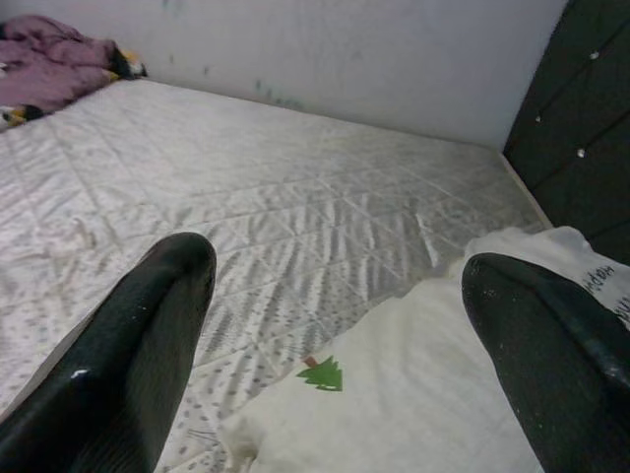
Taking depth into account, pixel (x=337, y=300) and pixel (x=166, y=232) are 12.7 inches apart.
Depth-wise, pixel (x=333, y=177) exceeds pixel (x=166, y=232) by 10.9 inches.
Pixel (x=380, y=259) sits deeper in the scene than pixel (x=149, y=336), by 26.3 inches.
The distance between the lens and pixel (x=383, y=175) is 40.7 inches.
The distance from the camera to pixel (x=197, y=326) comes out to 3.7 inches.
